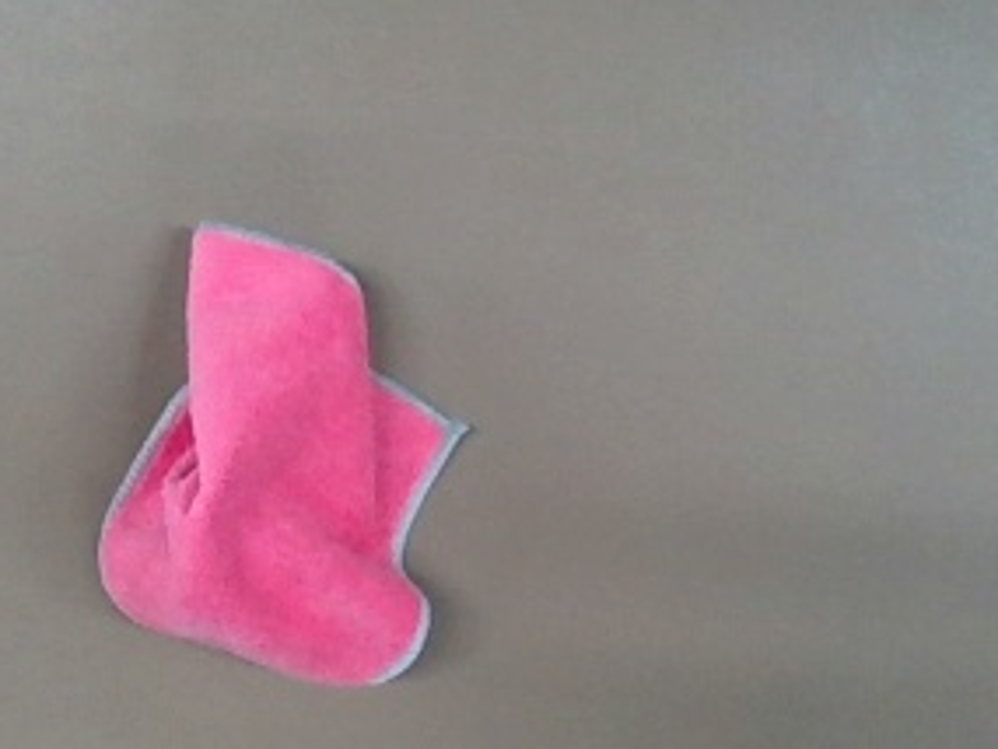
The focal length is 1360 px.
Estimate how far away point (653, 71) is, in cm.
56.9
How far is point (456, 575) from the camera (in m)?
0.60
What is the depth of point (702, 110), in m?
0.57
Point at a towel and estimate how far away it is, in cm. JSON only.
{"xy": [278, 481], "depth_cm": 54.4}
